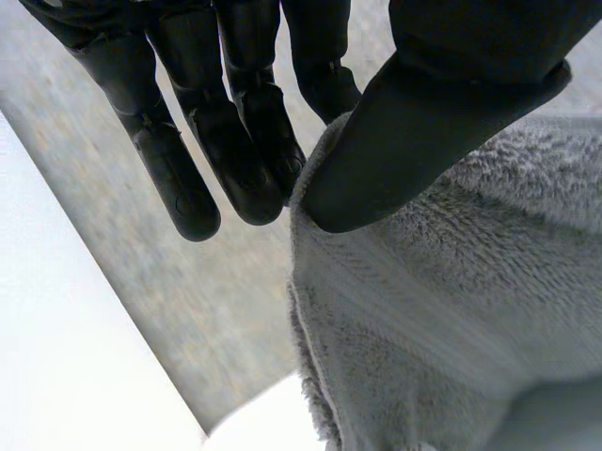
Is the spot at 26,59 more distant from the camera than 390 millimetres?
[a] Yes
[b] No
a
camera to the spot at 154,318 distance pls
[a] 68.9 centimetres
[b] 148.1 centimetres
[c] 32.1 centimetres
a
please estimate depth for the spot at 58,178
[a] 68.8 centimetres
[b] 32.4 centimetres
a
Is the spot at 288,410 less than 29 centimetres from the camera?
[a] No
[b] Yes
a
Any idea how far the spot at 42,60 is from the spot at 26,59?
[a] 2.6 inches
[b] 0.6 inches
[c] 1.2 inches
c
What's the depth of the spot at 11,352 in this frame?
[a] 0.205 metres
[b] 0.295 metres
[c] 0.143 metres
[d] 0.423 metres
d
